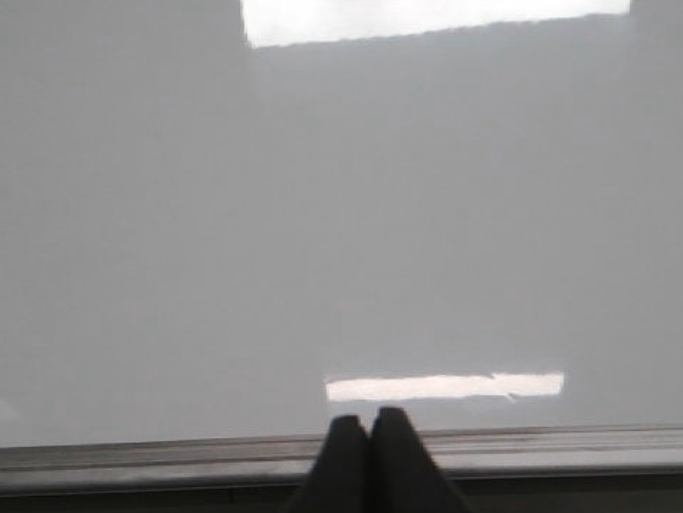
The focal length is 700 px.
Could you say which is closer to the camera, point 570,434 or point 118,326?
point 570,434

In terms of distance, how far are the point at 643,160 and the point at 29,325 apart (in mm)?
301

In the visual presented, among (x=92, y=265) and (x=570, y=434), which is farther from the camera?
(x=92, y=265)

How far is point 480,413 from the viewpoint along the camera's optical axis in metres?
0.31

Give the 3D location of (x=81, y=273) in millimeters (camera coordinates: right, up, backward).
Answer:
(-126, -9, -350)

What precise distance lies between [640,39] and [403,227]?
14.2 centimetres

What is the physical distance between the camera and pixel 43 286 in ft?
1.15

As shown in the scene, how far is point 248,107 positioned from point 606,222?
180 mm

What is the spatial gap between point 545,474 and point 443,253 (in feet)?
0.36

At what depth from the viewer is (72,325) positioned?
13.57 inches

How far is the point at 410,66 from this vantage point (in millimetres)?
343

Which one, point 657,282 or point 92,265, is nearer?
point 657,282

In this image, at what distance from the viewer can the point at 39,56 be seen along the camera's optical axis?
1.211ft

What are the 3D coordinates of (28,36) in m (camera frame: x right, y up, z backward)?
(-0.159, 0.112, -0.372)

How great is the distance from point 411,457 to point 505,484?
24.3cm

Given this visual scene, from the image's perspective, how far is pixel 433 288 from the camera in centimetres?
32.7

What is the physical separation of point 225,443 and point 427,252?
0.13 meters

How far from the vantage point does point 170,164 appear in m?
0.35

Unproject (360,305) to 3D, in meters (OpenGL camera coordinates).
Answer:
(0.009, -0.023, -0.330)

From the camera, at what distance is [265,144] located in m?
0.35

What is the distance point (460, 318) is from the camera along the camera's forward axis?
0.32 metres
